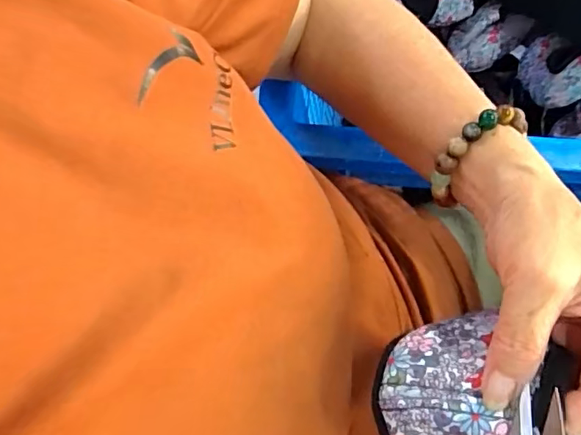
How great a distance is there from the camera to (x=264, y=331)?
8.52 inches

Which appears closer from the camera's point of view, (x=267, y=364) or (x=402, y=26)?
(x=267, y=364)

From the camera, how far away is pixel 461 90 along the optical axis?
0.268 m

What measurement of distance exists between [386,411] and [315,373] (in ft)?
0.110

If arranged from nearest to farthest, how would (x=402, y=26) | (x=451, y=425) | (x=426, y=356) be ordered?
(x=451, y=425) → (x=426, y=356) → (x=402, y=26)

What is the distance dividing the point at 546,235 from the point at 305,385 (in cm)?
11.4

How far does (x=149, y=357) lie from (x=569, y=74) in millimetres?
608

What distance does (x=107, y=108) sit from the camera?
0.193m

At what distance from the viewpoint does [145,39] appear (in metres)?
0.199

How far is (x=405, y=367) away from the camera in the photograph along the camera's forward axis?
23.4 cm

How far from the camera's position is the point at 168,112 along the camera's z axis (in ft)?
0.678

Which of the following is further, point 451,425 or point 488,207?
point 488,207

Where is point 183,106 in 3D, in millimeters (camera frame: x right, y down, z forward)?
(-37, -41, 210)

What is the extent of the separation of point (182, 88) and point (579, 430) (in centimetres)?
19.5

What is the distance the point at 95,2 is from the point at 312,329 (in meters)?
0.143

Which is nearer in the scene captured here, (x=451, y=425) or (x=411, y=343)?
(x=451, y=425)

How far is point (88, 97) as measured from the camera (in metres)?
0.189

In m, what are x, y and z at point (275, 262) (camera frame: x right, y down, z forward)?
(-0.004, 0.017, 0.219)

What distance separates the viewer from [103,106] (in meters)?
0.193

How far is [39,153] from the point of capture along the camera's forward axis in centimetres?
18.1

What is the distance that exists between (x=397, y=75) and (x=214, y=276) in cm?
15.0

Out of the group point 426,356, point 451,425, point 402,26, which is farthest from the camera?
point 402,26

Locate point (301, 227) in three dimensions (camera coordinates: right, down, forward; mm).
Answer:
(6, 4, 230)
